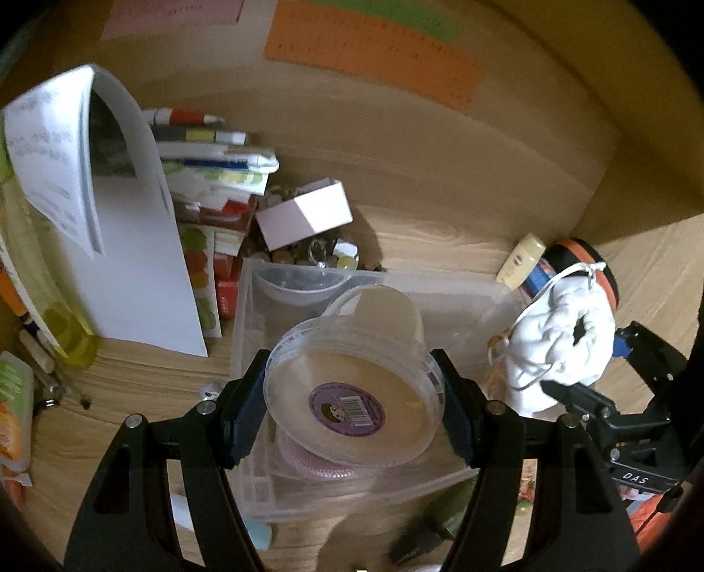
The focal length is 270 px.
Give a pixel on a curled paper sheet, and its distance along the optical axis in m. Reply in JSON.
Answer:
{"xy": [132, 247], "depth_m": 0.118}

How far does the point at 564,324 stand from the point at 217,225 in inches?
8.09

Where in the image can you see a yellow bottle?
[49, 308]

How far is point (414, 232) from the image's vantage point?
0.326 m

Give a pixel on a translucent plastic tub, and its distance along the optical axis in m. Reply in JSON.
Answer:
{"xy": [352, 379], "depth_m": 0.077}

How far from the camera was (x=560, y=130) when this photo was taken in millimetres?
234

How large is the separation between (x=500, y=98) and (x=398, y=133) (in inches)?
5.10

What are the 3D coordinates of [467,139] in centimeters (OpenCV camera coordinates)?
(12.5, -15.8, 24.4)

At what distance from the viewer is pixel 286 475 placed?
0.436 feet

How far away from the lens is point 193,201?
0.118 meters

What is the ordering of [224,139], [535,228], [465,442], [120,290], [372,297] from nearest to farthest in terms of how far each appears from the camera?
[465,442] < [372,297] < [120,290] < [224,139] < [535,228]

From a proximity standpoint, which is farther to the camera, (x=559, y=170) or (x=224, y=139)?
(x=559, y=170)

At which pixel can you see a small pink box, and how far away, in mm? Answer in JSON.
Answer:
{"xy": [304, 216], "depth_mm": 202}

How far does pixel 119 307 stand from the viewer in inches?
5.91

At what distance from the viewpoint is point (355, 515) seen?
13.9 centimetres

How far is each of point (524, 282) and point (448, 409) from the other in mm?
371

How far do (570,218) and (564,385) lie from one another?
39.5cm

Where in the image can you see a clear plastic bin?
(445, 304)

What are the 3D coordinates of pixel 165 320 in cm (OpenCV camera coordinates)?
(-13.8, 2.6, 16.5)

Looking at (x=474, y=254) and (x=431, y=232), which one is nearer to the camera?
(x=431, y=232)

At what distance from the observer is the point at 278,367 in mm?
81

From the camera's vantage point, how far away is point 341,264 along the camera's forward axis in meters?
0.237
